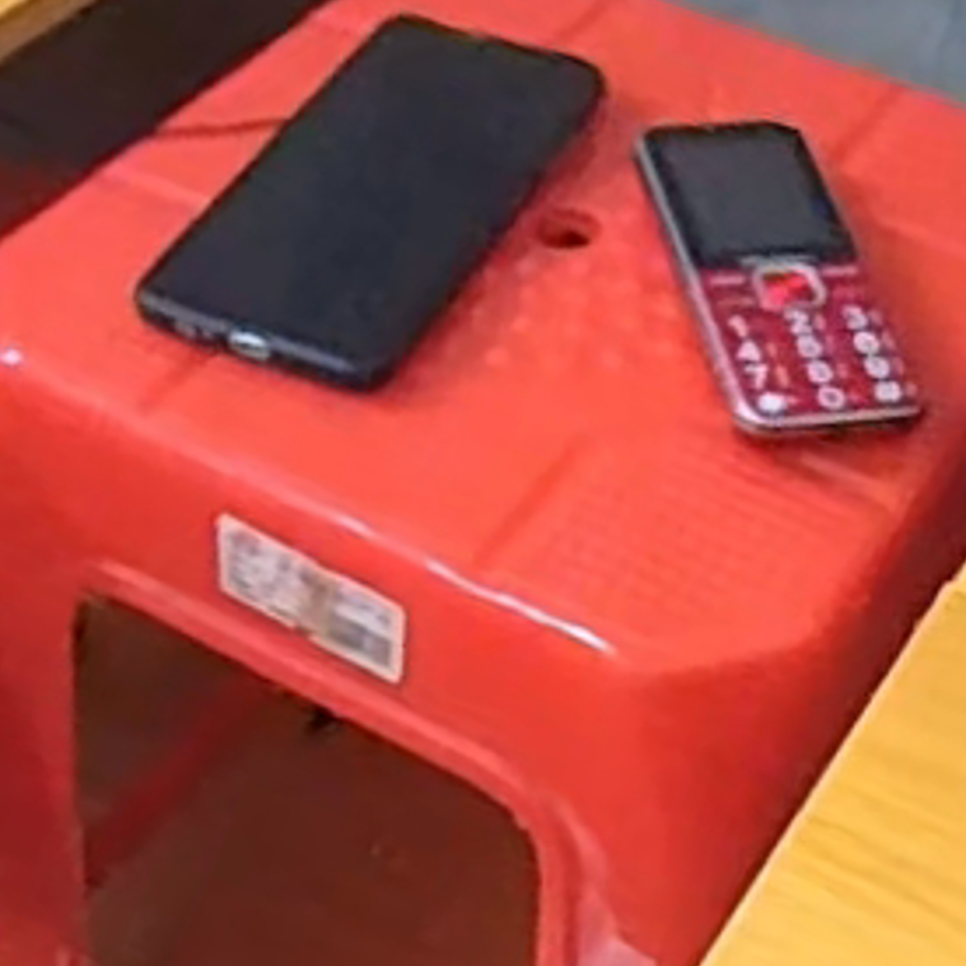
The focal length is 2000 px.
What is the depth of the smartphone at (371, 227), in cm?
59.0
